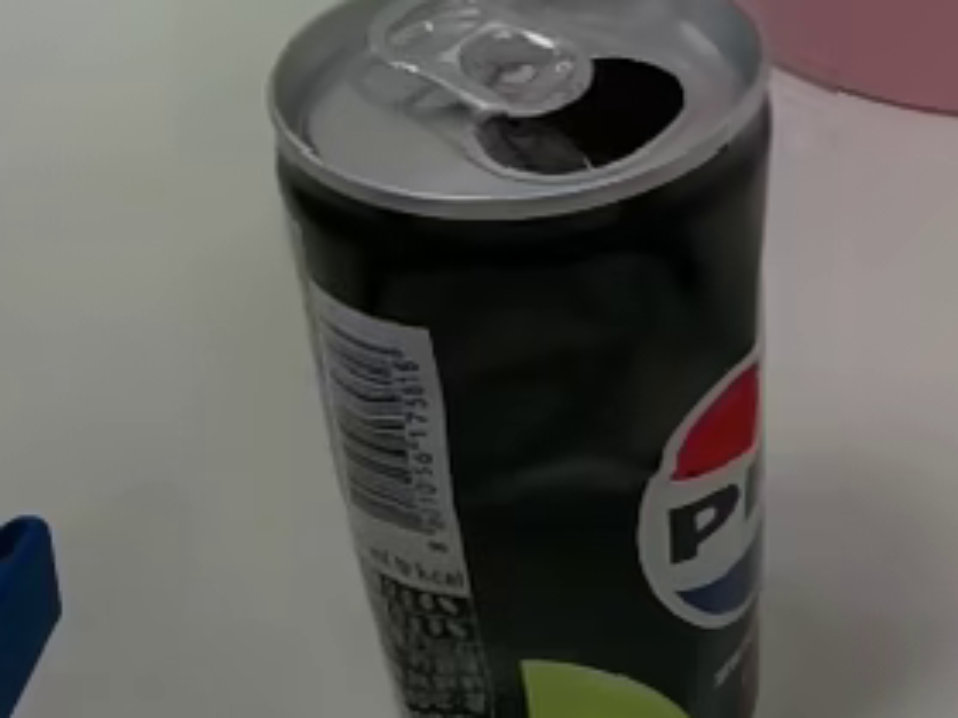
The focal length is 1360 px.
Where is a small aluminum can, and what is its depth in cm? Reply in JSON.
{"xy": [530, 262], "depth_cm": 12.7}
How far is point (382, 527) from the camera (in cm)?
15.4
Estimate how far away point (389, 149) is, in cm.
13.5
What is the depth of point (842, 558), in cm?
21.4
